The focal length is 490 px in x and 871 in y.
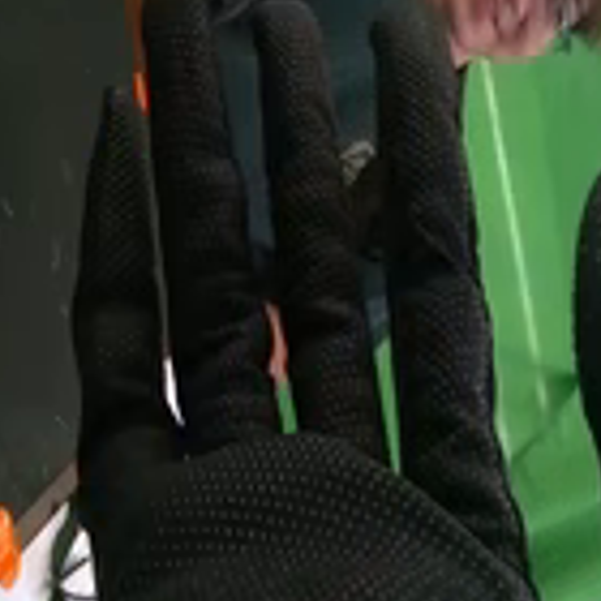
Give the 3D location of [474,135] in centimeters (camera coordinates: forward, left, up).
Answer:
(137.3, -49.5, 26.7)

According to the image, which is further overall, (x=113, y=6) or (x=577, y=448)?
(x=577, y=448)

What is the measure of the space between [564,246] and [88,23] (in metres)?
1.339

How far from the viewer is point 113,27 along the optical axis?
0.340 m

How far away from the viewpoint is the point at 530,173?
1.352 metres

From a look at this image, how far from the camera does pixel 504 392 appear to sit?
1.365 m

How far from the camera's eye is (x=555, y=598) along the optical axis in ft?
4.444

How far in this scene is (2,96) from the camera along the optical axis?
221mm

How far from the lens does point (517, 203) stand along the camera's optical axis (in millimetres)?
1358

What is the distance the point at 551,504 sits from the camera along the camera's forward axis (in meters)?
1.344

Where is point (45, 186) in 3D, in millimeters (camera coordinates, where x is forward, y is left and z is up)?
(243, 131, 33)

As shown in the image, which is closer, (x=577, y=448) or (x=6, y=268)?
(x=6, y=268)

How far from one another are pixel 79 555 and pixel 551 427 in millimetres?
1363

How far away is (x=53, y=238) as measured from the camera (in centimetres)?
24.3

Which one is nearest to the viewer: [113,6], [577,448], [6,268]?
[6,268]

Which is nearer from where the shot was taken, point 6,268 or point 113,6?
point 6,268

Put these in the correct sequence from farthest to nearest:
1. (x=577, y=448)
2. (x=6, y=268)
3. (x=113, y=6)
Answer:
(x=577, y=448)
(x=113, y=6)
(x=6, y=268)

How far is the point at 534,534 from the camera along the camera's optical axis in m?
1.357

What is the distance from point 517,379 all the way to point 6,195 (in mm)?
1364

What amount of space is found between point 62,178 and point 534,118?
137.1 centimetres

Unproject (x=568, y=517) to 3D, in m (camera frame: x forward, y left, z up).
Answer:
(1.337, -0.718, -0.324)

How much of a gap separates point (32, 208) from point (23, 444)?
0.215 feet

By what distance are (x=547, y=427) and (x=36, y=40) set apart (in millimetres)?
1387
